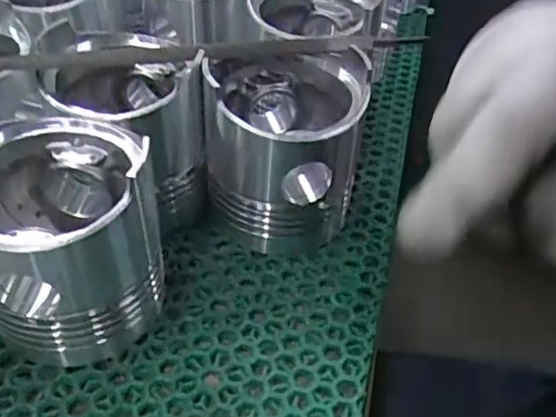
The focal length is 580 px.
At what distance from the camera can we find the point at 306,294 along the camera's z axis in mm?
315

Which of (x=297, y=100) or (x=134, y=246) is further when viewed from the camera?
(x=297, y=100)

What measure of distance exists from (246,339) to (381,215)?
12.5cm

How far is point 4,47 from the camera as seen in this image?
346 millimetres

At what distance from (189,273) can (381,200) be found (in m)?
0.13

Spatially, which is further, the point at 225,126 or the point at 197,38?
the point at 197,38

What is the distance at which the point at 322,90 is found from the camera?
1.097 feet

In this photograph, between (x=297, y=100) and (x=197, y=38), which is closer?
(x=297, y=100)

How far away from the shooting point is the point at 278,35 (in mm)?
356

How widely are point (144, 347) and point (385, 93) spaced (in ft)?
0.92

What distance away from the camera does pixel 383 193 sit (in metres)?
0.38

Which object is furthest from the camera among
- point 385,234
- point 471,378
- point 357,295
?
point 471,378

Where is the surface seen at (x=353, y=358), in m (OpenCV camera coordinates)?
(0.037, 0.074, 0.286)

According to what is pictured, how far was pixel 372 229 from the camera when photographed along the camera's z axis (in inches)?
13.99

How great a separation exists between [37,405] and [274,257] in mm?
140

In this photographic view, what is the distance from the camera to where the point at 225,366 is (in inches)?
10.94

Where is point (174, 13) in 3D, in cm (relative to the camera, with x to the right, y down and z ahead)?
(-6.7, -12.6, 38.3)

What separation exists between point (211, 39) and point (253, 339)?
0.704ft

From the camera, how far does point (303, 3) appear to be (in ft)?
1.33

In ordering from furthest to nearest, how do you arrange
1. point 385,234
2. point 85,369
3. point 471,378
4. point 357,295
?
point 471,378 > point 385,234 > point 357,295 > point 85,369

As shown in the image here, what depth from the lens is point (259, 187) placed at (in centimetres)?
30.0

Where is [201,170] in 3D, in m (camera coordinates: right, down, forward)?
(-0.043, -0.021, 0.330)

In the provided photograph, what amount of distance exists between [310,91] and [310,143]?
0.07m
